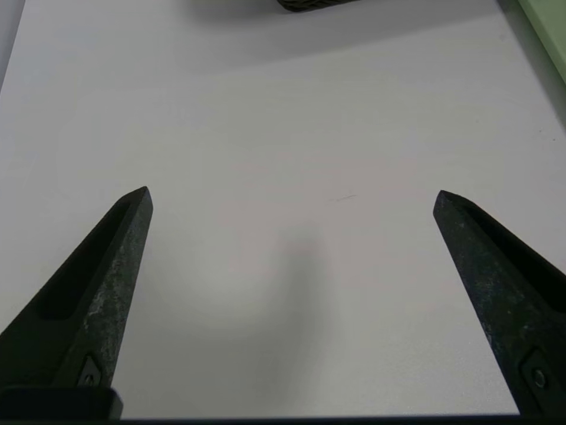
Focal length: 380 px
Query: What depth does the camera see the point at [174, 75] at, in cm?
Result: 30.4 centimetres
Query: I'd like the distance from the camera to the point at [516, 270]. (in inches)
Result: 3.4 inches
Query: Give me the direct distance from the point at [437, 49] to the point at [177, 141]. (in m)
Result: 0.200 metres
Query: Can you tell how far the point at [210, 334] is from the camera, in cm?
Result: 21.7 centimetres
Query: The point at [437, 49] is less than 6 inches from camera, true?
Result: no
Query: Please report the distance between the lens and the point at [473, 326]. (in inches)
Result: 8.0 inches
